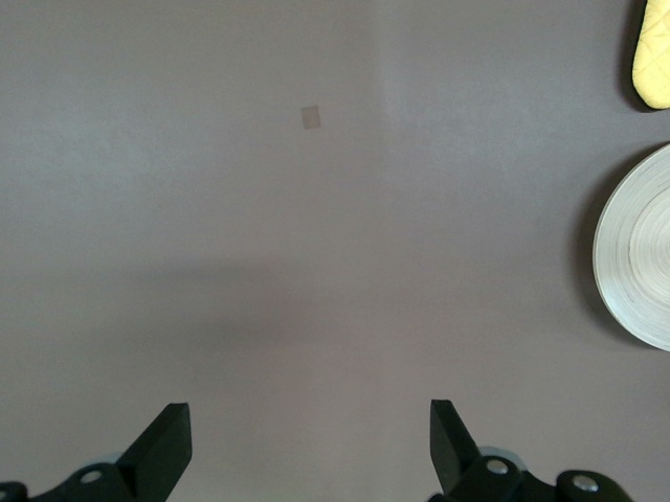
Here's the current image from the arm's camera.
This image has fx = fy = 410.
Along the optical axis, the point at column 20, row 299 is offset behind the point at column 617, row 56 by 9.2 cm.
The point at column 109, row 19 appears at a camera distance of 54.4 cm.
Straight-line distance, the point at column 360, row 65 to the point at column 81, row 196: 44.0 cm.
As far as I can tell, the point at column 289, row 235 is 58.0 cm from the camera.
From where the picture was taken, the point at column 360, row 65 is about 54.0 cm away.
Along the camera's viewing axis, the point at column 81, row 196 is 58.6 cm out.
The camera is separated from the point at column 529, row 225 by 56.5 cm.
